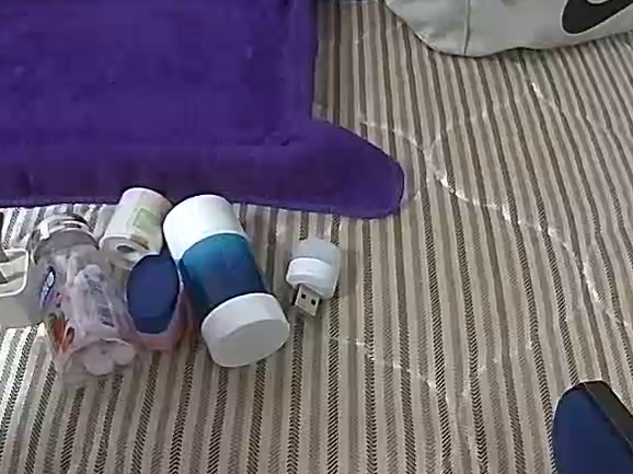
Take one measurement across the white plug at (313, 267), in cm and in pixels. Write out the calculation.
Real span ≈ 3.5 cm
Endpoints: (303, 312), (321, 239)
Span in the image = √((321 − 303)² + (312 − 239)²) = 75 px
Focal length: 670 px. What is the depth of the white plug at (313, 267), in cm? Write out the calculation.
Depth = focal length × real span / span in the image = 670 × 3.5 / 75 = 31.3 cm
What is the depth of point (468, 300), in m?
0.31
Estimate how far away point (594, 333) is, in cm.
29.2
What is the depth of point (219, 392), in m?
0.29
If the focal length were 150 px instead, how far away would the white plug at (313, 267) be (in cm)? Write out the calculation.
Depth = focal length × real span / span in the image = 150 × 3.5 / 75 = 7.0 cm
